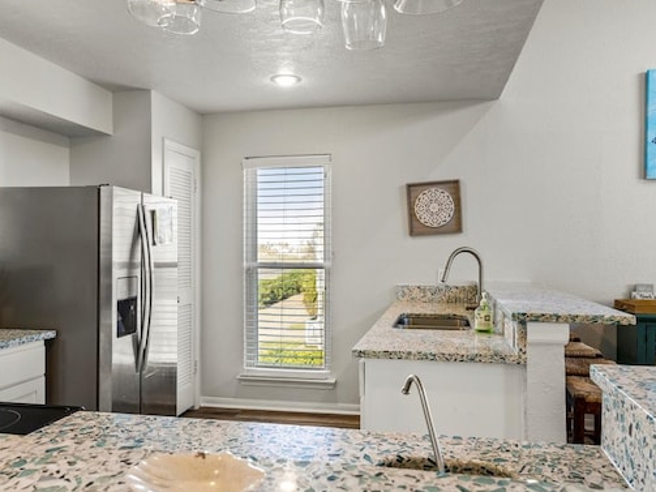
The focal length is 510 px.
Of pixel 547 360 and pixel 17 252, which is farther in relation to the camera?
pixel 17 252

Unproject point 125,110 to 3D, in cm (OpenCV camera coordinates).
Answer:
(-141, -95, 355)

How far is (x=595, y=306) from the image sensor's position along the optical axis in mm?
2181

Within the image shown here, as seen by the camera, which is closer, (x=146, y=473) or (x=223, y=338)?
(x=146, y=473)

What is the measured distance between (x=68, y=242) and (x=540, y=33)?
11.6 feet

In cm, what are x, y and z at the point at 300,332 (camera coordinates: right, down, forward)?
(-22, 69, 414)

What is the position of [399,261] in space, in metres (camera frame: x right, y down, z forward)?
(0.56, 0.12, 4.02)

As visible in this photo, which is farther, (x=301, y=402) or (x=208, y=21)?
(x=301, y=402)

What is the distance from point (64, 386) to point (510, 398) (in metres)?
2.18

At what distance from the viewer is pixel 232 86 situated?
351 centimetres

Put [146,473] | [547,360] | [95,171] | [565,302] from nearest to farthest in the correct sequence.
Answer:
[146,473]
[547,360]
[565,302]
[95,171]

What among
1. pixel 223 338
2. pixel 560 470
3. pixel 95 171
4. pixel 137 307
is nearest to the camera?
pixel 560 470

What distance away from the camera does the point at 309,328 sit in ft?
13.5

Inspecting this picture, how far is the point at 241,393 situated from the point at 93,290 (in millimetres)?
1956

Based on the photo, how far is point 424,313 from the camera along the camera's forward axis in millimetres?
3394

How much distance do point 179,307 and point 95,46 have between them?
198cm

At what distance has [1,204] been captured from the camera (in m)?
2.70

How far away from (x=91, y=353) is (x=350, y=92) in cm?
239

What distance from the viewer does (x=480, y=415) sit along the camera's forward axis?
2.06 meters

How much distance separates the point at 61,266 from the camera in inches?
105

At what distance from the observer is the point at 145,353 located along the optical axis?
2962 millimetres

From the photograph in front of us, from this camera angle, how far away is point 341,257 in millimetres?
4095

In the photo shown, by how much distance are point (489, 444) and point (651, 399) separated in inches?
14.7
